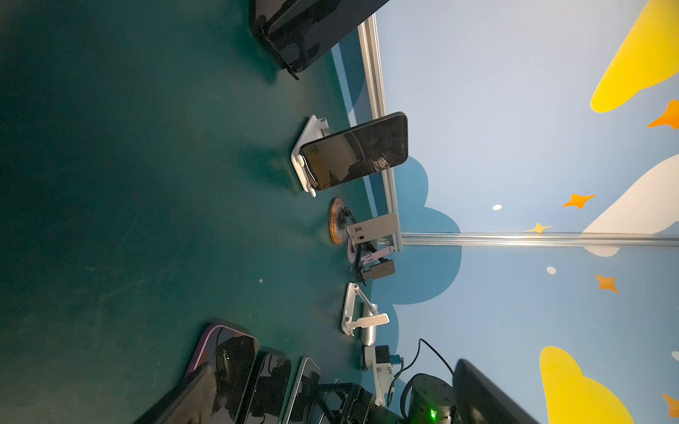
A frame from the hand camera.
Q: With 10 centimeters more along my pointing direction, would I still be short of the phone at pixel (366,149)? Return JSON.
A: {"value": true}
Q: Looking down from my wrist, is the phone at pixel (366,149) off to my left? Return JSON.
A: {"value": false}
